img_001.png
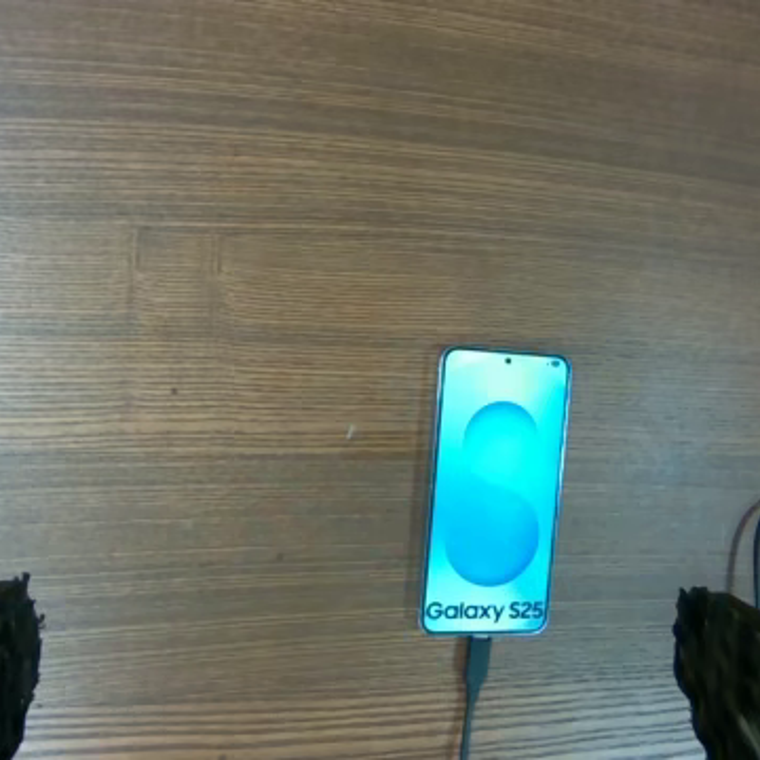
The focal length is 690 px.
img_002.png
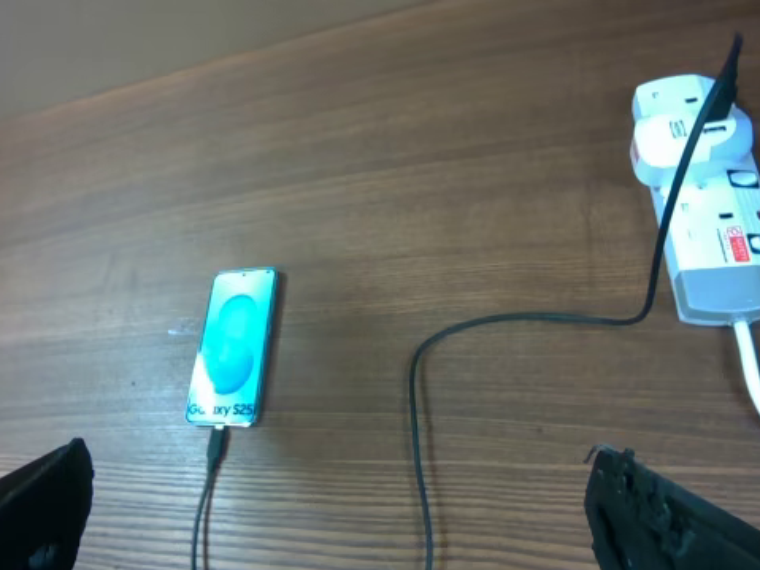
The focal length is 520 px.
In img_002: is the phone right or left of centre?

Left.

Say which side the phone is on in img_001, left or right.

Right.

